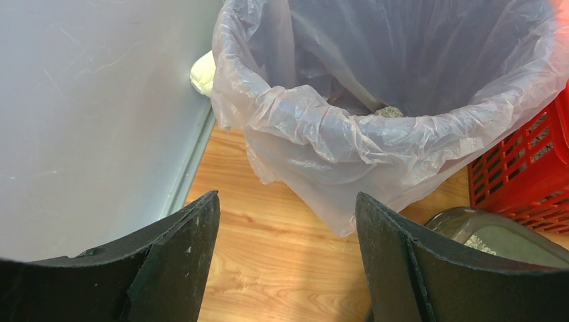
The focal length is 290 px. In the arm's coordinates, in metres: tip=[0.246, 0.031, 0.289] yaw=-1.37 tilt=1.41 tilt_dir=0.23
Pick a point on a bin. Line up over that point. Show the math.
Bin: pixel (349, 128)
Going straight down, the gripper lands at: (314, 279)
Gap right in the image: about 0.036 m
Gap up in the image: about 0.040 m
Image right, in the arm's axes = (cos(yaw), sin(yaw)) = (cos(-1.37), sin(-1.37)) = (0.199, -0.980)
Image up, in the arm's axes = (-sin(yaw), cos(yaw)) = (0.980, 0.199)
Move = gap right * image right + gap up * image up = 0.036 * (0.199, -0.980) + 0.040 * (0.980, 0.199) = (0.046, -0.027) m
Target = tip + move = (0.246, 0.031) + (0.046, -0.027) = (0.292, 0.004) m
Length of the move = sqrt(0.046^2 + (-0.027)^2) = 0.053 m
Lined up before the move (within 0.02 m)? 0.053 >= 0.02, so no
